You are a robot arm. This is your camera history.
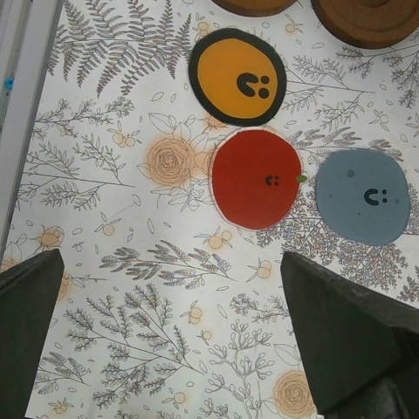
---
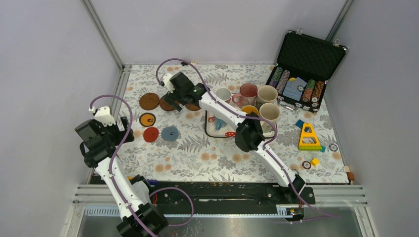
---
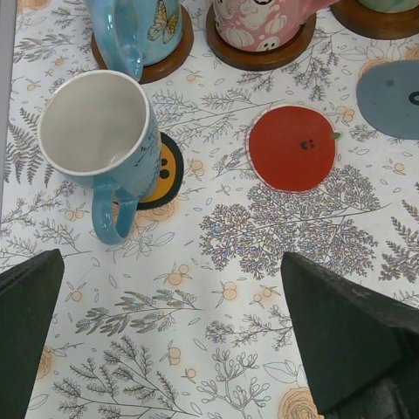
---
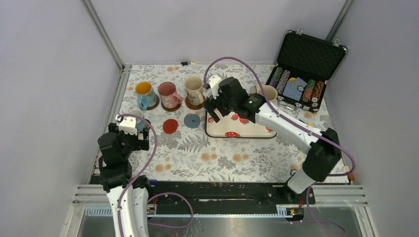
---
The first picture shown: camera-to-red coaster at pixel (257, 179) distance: 32 cm.
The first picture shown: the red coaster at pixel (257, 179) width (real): 8 cm.
